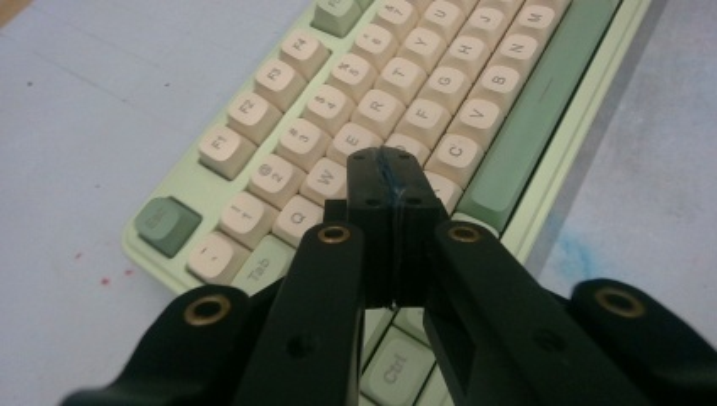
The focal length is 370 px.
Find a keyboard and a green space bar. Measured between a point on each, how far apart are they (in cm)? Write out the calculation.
Keyboard: pixel (464, 82), depth ≈ 15.0 cm
Green space bar: pixel (489, 200), depth ≈ 13.0 cm
Difference in the image plane ≈ 4.9 cm
Depth difference = 15.0 - 13.0 = 2.0 cm
Distance = sqrt(difference in the image plane^2 + depth difference^2) = sqrt(4.9^2 + 2.0^2) = 5.3 cm
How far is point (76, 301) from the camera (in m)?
0.172
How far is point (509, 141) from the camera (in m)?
0.139
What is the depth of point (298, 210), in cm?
13.7
